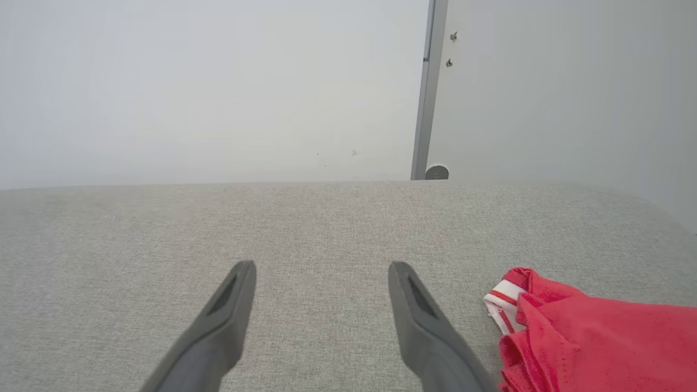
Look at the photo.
Operator: Would you say the surface at x=281, y=161 sits under 25 centimeters away from the camera?
Robot: No
Operator: Would you say the garment seen at x=625, y=369 sits under 10 centimeters away from the camera?
Robot: No
Operator: Would you say the surface at x=348, y=120 sits under 20 centimeters away from the camera?
Robot: No
Operator: Would you say the surface at x=659, y=70 sits under 100 centimeters away from the camera?
Robot: Yes
Operator: Would you say the surface at x=572, y=93 sits under 90 centimeters away from the camera?
Robot: Yes
Operator: Would you say the surface at x=316, y=50 sits under 24 centimeters away from the camera?
Robot: No
